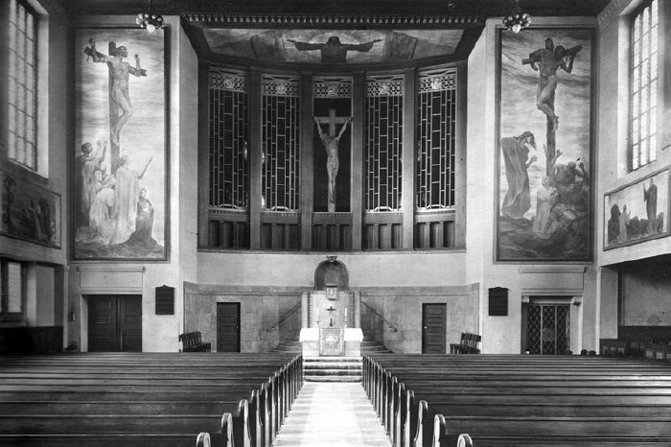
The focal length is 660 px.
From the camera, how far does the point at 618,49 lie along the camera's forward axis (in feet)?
56.9

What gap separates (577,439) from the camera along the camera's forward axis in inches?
169

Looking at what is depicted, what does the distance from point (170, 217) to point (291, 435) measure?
10.5m

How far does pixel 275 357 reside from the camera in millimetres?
13289

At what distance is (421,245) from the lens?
72.1 ft

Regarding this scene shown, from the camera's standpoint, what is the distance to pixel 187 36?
1936cm

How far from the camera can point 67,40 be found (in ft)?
59.7

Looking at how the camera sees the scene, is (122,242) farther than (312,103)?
No

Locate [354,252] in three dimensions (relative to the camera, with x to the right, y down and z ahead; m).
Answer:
(0.62, 0.97, 21.84)

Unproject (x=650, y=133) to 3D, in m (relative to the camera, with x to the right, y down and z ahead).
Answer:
(7.62, -2.17, 15.96)

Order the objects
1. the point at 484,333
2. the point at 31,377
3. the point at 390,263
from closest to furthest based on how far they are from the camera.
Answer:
the point at 31,377, the point at 484,333, the point at 390,263

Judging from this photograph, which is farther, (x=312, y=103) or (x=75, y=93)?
(x=312, y=103)

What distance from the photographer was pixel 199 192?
821 inches

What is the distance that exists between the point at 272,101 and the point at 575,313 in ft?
38.8

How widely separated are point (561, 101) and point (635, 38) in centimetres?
246

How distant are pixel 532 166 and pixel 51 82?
13.1m

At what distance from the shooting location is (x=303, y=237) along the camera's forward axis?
72.6 feet

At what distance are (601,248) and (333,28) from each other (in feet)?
31.5

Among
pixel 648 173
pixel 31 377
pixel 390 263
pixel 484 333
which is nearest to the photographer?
pixel 31 377

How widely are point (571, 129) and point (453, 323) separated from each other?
6.79 m

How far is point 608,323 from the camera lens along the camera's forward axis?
711 inches

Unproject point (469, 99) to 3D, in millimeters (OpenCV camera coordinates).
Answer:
(4224, -3921, 20844)
